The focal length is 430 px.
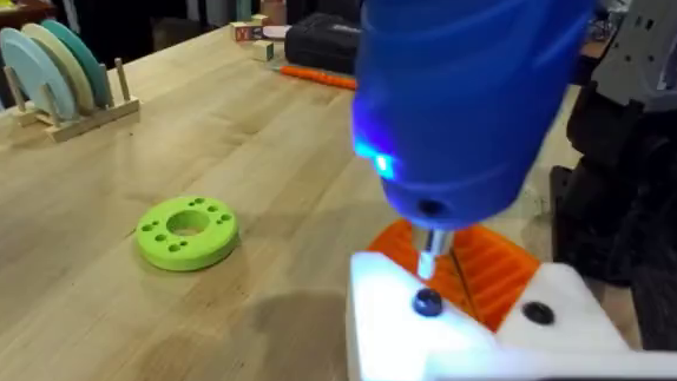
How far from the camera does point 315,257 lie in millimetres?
399

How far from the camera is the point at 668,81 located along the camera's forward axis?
34.7 centimetres

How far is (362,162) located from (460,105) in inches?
18.52

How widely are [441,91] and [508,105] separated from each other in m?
0.013

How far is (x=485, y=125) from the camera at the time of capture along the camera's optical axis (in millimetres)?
82

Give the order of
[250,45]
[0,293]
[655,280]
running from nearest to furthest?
[0,293], [250,45], [655,280]

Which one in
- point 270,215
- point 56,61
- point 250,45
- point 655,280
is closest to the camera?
point 270,215

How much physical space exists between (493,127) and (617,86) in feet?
1.209

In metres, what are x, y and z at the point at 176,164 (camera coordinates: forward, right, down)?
(0.503, -0.191, -0.030)

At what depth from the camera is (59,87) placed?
49.2cm

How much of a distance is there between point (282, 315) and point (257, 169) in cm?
21.6

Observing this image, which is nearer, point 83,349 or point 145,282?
point 83,349

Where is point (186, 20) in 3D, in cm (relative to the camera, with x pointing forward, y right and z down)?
(251.0, -88.5, -99.0)

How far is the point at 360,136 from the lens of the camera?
0.097 meters

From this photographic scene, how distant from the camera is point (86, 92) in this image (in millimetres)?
517

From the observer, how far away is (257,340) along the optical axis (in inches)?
12.67

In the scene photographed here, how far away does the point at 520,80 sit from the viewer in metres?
0.077

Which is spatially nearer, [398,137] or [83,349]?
[398,137]

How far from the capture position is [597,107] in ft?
1.303

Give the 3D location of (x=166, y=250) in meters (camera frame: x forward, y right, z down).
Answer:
(0.360, -0.145, 0.051)

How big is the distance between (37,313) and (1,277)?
5.7 cm

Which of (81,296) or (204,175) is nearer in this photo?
(81,296)

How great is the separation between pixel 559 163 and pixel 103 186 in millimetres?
576
